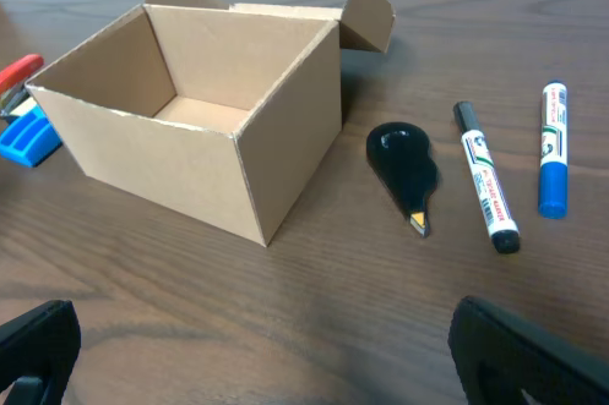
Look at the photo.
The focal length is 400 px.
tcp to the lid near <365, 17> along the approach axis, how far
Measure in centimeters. 25.5 cm
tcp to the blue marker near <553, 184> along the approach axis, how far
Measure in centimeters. 16.0 cm
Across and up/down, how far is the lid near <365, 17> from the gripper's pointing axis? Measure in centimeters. 7.9 cm to the right, 6.1 cm up
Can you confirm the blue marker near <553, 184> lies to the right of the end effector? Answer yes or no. Yes
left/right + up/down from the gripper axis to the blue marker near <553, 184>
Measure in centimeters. 18.8 cm to the right, 3.5 cm down
